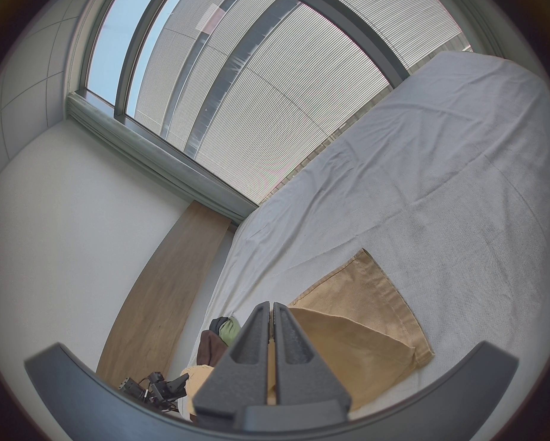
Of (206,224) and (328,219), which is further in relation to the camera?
(206,224)

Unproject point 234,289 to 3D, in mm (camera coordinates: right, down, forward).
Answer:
(-199, 339, 703)

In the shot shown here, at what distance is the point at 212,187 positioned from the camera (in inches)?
45.22

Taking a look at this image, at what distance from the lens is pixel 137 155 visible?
94.8 centimetres

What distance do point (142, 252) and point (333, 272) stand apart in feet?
3.881

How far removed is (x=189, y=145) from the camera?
1068 mm

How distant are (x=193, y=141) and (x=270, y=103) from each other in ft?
2.166

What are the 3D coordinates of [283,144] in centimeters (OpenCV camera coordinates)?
(6.1, -50.5, 97.2)

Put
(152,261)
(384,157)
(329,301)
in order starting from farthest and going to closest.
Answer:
(152,261)
(384,157)
(329,301)

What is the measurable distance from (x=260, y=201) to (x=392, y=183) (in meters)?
1.071

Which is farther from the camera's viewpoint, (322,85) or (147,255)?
(147,255)

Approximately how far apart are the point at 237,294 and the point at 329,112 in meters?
1.115

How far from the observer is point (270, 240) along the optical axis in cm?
71.4

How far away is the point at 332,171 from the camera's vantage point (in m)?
0.604

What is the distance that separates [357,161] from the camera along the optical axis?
0.498 metres

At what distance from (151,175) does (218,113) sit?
829mm

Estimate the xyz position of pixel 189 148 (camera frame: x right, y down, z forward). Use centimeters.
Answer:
(-69.6, -59.1, 108.5)

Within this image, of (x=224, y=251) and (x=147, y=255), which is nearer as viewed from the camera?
(x=147, y=255)

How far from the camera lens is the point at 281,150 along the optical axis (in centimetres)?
100.2

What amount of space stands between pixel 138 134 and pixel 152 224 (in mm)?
748

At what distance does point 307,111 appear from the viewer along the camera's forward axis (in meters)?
0.808

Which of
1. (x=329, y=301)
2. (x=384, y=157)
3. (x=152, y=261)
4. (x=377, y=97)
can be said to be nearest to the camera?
(x=329, y=301)

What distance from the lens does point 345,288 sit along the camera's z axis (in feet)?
0.913
